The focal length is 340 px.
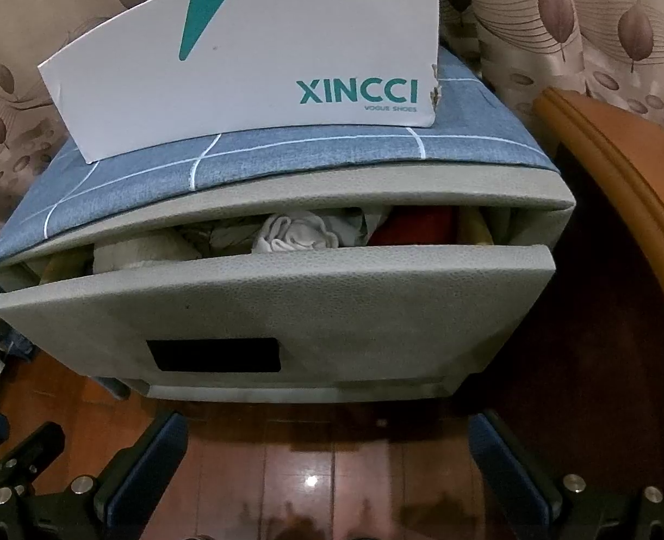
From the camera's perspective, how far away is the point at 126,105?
20.5 centimetres

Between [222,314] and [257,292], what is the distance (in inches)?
1.44

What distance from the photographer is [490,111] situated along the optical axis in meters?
0.232

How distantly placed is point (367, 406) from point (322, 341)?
0.394 meters

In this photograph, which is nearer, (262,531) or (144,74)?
(144,74)

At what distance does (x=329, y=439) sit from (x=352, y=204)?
1.589 feet

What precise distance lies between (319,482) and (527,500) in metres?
0.532

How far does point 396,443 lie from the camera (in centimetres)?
52.4

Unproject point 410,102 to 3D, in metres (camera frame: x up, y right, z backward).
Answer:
(0.112, 0.051, -0.199)

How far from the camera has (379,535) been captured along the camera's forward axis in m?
0.425

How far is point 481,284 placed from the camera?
181 mm

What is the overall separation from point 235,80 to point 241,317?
6.44 inches

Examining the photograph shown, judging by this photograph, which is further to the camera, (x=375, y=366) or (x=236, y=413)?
(x=236, y=413)

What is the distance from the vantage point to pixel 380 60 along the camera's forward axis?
179 mm

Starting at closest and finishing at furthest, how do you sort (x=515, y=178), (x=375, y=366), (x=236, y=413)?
(x=515, y=178) < (x=375, y=366) < (x=236, y=413)

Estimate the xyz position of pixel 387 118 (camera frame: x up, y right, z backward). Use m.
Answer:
(0.105, 0.038, -0.212)

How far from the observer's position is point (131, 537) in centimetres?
5.4

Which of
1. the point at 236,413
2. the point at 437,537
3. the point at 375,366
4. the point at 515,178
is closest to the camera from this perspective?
the point at 515,178

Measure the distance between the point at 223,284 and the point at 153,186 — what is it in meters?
0.084

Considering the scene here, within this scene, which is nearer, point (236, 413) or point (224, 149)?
point (224, 149)

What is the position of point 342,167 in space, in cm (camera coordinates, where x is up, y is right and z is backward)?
(6.0, 0.6, -19.0)

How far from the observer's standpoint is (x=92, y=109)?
0.198 metres

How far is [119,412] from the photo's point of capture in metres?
0.578
